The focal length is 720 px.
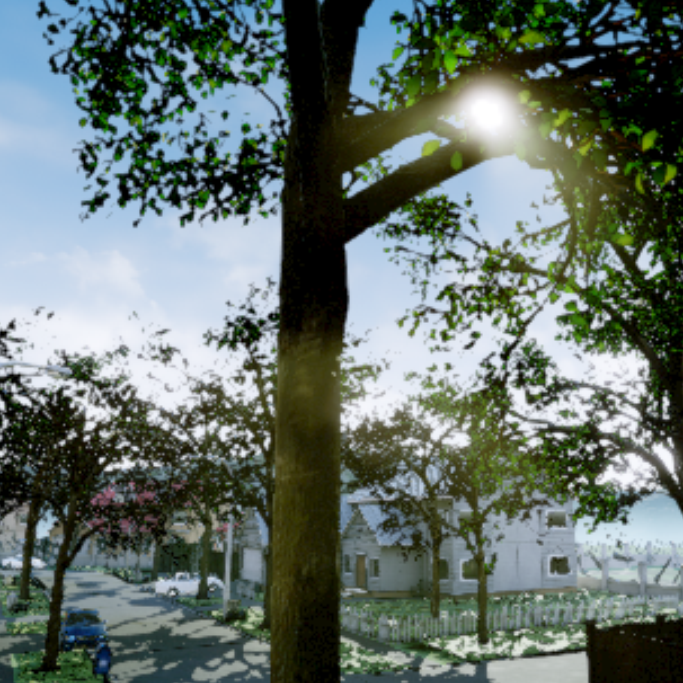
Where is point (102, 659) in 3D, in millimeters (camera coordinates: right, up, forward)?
(-7618, -10412, 24586)

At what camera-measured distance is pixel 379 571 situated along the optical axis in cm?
4647

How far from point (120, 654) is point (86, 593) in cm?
2611

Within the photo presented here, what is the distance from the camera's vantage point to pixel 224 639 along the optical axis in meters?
33.6

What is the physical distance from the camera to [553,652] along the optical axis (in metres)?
28.7

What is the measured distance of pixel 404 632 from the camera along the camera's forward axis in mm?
31003

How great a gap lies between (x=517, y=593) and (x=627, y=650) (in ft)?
90.3

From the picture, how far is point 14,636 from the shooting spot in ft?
114

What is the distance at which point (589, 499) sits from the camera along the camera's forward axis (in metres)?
18.7

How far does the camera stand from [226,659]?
94.6 feet

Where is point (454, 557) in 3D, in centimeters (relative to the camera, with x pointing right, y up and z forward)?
(725, -1343, 4428)

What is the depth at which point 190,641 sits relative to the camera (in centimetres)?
3318

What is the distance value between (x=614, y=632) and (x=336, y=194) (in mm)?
18513

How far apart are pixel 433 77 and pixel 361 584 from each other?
4738 centimetres

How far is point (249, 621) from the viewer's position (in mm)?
38742

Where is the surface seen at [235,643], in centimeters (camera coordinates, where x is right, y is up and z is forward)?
(-441, -1328, 3240)

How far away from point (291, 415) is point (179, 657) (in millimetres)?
26415
